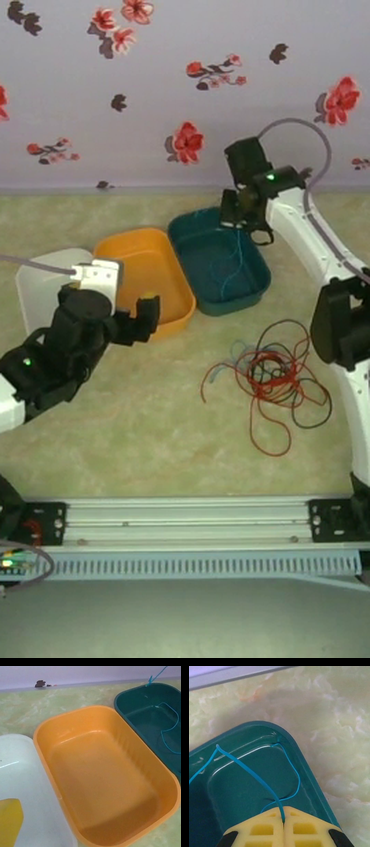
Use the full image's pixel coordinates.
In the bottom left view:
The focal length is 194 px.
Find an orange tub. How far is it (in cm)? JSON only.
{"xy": [106, 782], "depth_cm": 34.0}
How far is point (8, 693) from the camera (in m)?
0.489
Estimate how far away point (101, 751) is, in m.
0.384
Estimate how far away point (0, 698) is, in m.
0.474
